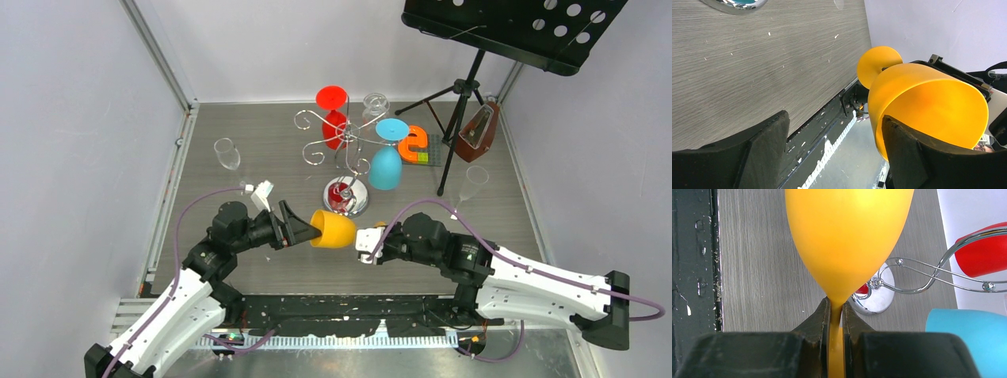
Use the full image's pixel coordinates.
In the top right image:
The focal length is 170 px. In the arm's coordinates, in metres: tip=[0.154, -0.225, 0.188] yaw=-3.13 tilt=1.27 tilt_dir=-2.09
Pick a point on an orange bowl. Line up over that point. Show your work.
Orange bowl: pixel (924, 99)
Going straight down, the gripper lands at: (729, 114)
Offset right in the picture ~ 0.055 m
Offset up in the picture ~ 0.016 m
Picture right, in the arm's axes = (cos(yaw), sin(yaw)) = (cos(-3.13), sin(-3.13)) = (-1.000, -0.012)
Picture up, in the arm's axes = (-sin(yaw), cos(yaw)) = (0.012, -1.000)
Move = offset right * picture right + offset up * picture up = 0.055 * (-1.000, -0.012) + 0.016 * (0.012, -1.000) = (-0.055, -0.017) m
New position = tip + move = (0.154, -0.225) + (-0.055, -0.017) = (0.099, -0.242) m
Distance to move = sqrt((-0.055)**2 + (-0.017)**2) = 0.058 m
Lined up already (within 0.02 m)? 0.058 >= 0.02, so no
